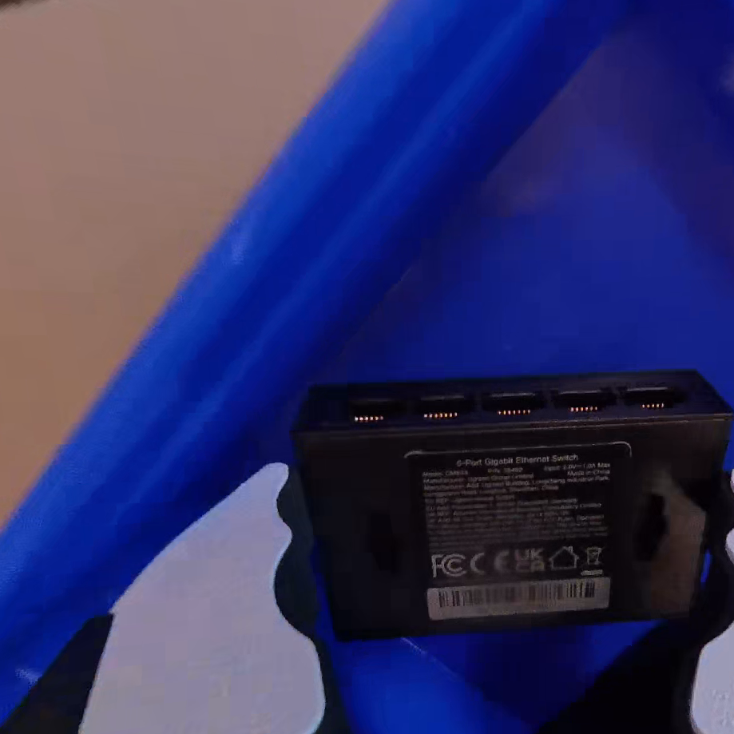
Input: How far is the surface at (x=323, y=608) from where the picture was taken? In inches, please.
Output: Around 6.7 in.
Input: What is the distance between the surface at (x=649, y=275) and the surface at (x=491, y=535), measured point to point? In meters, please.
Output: Around 0.089 m.
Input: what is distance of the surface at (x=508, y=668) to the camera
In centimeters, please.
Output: Around 19.3 cm.
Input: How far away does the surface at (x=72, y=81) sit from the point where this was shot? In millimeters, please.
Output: Around 185 mm.
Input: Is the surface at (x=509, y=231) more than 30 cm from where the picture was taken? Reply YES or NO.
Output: NO.
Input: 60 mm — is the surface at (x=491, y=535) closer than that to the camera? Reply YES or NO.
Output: NO.
